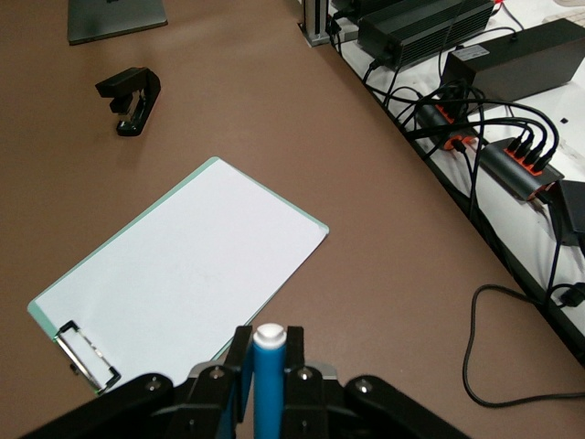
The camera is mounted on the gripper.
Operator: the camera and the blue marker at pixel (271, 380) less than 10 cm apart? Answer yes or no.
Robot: no
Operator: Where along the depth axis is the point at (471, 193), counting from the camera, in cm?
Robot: 47.1 cm.
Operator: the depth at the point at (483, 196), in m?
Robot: I'd say 0.483 m.
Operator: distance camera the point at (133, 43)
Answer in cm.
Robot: Approximately 74.2 cm.
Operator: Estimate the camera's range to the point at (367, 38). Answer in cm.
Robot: It's roughly 66.6 cm from the lens.
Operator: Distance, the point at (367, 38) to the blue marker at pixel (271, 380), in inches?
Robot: roughly 26.8 in
